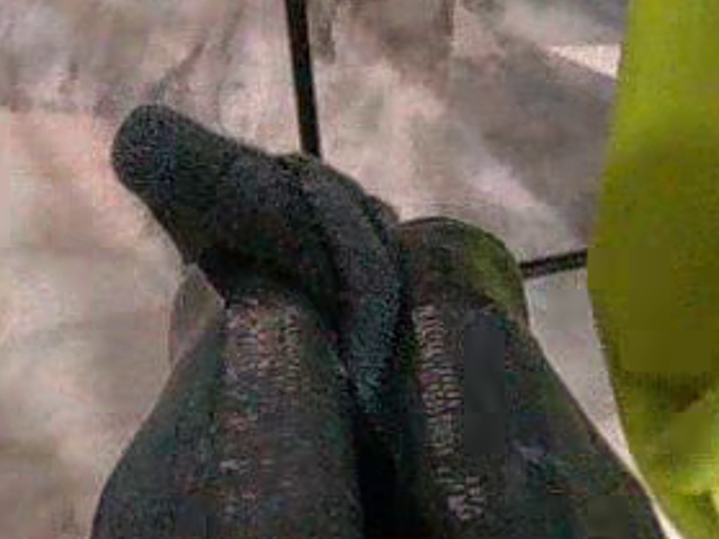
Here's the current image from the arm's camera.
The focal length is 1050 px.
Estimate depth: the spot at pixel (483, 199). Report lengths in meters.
1.023

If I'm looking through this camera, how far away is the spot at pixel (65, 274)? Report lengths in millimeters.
949

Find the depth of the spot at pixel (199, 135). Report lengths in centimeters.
8.5

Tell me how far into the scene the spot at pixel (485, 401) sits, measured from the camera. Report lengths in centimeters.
6.9

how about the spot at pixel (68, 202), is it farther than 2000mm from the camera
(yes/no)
no

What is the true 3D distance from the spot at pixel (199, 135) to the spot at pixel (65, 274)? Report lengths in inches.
35.5

